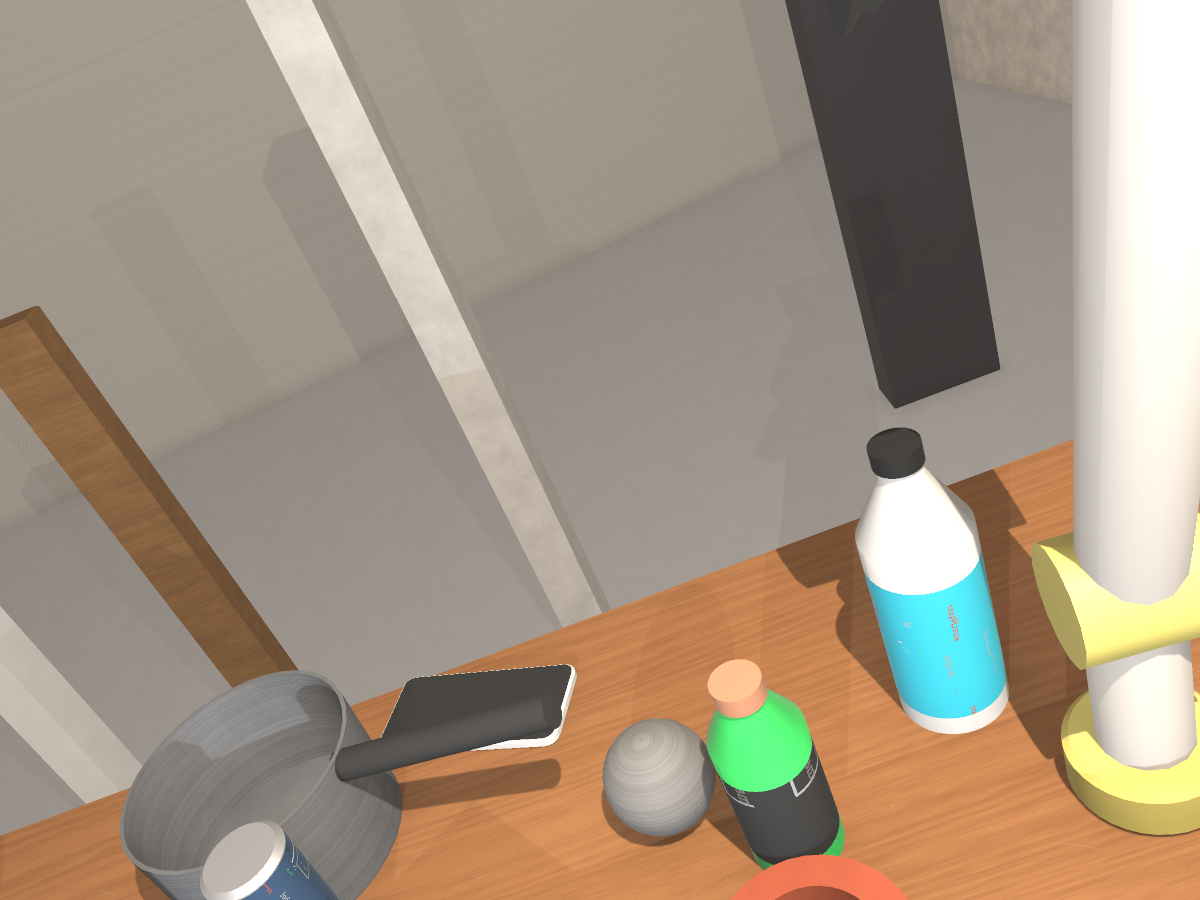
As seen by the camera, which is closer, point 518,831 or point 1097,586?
point 1097,586

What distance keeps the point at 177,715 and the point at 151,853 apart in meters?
1.975

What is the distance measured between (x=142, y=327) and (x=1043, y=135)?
121.88 inches

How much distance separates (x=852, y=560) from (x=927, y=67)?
1635mm

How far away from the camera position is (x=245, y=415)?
12.732 feet

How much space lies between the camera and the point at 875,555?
1.989 ft

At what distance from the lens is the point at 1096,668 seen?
1.790 ft

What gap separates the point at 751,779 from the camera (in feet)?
1.884

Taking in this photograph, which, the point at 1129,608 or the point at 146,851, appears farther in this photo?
the point at 146,851

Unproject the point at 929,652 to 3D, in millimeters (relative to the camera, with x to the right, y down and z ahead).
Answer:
(196, 121, 630)

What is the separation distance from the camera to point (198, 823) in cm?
80.1

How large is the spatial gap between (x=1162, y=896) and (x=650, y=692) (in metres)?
0.352

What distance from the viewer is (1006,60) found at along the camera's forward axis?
3.825 m

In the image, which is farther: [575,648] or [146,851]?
[575,648]

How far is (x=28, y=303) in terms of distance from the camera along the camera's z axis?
349.1 cm

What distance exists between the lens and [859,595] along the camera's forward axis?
79.3 cm

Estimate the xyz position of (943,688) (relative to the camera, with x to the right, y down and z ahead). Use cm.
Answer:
(20.9, 14.5, 64.5)
